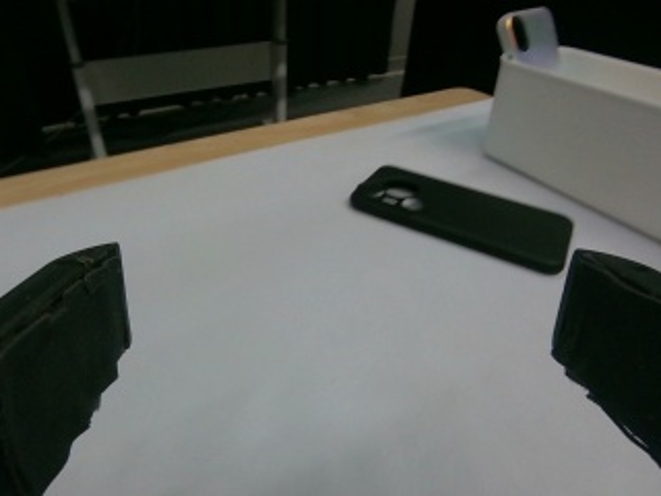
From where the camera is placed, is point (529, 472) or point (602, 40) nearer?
point (529, 472)

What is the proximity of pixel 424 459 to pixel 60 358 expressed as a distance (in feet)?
0.59

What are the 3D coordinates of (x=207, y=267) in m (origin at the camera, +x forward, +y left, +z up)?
(0.299, 0.084, -0.013)

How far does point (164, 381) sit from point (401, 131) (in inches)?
15.09

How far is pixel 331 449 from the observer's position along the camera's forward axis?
8.07 inches

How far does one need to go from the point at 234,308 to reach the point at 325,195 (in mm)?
152

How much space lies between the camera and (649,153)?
344 mm

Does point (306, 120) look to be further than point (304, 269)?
Yes

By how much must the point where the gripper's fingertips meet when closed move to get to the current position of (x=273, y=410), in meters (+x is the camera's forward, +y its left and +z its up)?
(0.104, 0.030, -0.072)

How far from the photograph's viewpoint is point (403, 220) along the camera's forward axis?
35.1 centimetres

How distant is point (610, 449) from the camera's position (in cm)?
21.8

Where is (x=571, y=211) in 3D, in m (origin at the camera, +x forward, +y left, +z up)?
(0.391, -0.202, 0.031)

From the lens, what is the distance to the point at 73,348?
6.9cm

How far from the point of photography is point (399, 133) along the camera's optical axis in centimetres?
50.4

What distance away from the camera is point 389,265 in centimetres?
31.5

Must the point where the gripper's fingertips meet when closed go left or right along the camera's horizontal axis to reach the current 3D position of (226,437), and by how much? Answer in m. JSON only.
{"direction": "left", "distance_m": 0.050}

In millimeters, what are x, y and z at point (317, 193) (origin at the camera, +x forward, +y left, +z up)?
(387, 12, 47)

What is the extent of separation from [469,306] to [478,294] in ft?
0.04

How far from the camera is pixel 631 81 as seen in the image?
42.0 cm

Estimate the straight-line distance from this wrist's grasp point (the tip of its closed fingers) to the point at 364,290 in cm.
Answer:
18.1

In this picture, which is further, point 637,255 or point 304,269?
point 637,255

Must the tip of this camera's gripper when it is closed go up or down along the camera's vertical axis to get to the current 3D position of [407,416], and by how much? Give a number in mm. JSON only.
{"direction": "down", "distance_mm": 75}

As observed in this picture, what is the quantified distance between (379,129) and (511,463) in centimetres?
38.4

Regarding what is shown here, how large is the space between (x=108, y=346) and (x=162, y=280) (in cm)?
21.9

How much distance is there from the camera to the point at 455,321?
27.7 centimetres

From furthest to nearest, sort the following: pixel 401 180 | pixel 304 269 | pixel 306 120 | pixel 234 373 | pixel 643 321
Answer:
1. pixel 306 120
2. pixel 401 180
3. pixel 304 269
4. pixel 234 373
5. pixel 643 321

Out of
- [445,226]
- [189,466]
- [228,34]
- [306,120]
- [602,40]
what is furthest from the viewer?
[228,34]
